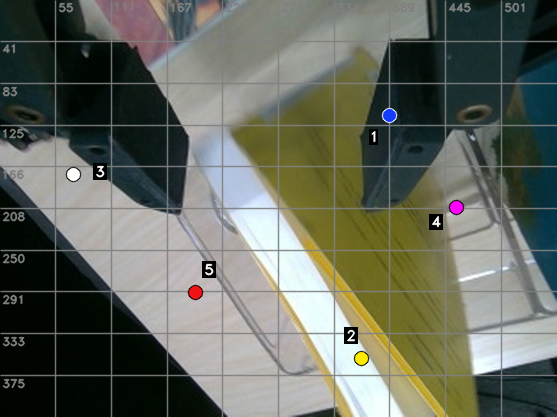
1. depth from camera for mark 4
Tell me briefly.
About 12 inches.
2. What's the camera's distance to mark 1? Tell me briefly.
The depth is 3 inches.
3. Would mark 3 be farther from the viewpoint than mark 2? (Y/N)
Y
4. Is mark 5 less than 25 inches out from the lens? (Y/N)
Y
